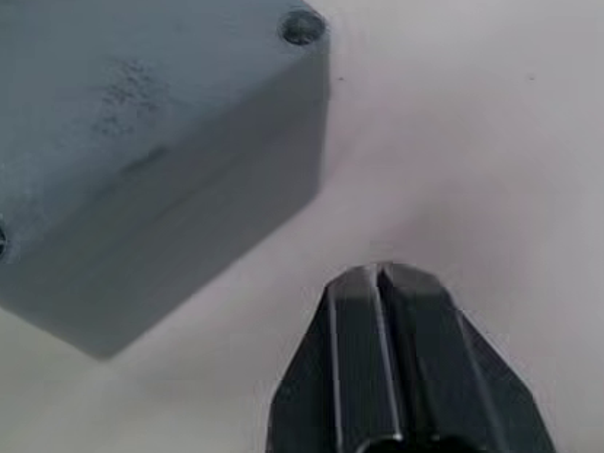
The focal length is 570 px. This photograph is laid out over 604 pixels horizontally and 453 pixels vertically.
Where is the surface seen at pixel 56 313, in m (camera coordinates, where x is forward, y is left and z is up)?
(0.104, 0.044, -0.016)

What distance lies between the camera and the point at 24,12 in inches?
4.08

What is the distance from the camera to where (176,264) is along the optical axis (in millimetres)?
122

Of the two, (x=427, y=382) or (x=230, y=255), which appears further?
(x=230, y=255)

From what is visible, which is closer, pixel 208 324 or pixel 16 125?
pixel 16 125

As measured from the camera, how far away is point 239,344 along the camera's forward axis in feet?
0.44

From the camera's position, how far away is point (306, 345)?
0.08 meters

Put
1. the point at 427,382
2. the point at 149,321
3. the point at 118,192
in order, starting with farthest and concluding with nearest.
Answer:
the point at 149,321, the point at 118,192, the point at 427,382

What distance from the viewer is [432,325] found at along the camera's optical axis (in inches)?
2.83

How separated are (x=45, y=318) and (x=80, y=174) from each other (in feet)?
0.10

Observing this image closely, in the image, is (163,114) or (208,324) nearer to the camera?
(163,114)

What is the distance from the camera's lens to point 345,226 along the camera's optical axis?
0.15 metres

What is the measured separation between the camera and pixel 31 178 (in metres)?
0.09

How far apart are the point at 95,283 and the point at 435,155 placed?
9.4cm

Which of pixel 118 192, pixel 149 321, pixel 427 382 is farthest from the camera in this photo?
pixel 149 321

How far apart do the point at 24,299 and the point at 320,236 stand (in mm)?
73

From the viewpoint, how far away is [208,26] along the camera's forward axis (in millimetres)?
103

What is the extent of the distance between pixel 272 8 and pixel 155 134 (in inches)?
1.29

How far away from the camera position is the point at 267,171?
0.12 meters

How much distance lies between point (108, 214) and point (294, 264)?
5.9 cm

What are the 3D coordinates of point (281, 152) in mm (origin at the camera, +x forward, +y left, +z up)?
(120, 4, 15)

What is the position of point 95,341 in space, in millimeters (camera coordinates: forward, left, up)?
(119, 43, -24)

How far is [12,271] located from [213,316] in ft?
0.19
